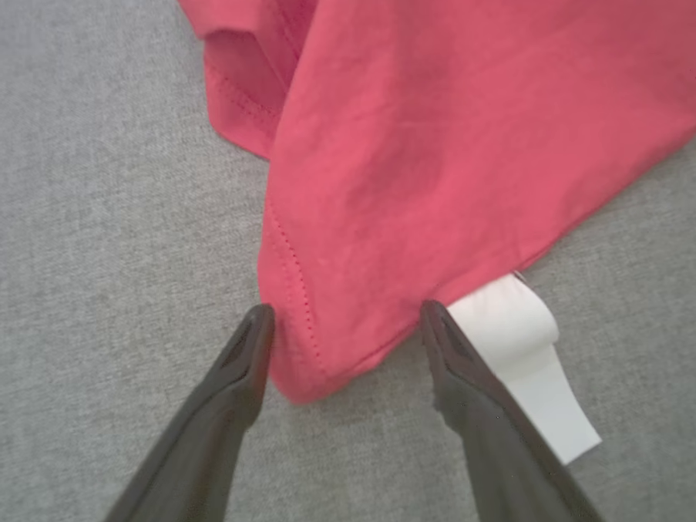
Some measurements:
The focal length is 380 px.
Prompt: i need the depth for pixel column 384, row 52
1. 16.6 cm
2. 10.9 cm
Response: 2.

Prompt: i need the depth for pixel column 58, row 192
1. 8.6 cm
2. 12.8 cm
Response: 2.

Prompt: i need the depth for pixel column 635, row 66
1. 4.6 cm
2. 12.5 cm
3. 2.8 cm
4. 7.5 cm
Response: 2.

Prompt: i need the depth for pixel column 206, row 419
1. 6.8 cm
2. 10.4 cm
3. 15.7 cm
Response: 1.

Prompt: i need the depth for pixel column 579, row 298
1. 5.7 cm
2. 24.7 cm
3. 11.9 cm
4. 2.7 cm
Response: 3.

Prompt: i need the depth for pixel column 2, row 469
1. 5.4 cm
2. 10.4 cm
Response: 2.

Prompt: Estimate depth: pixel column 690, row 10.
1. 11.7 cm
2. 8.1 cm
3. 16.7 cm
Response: 1.

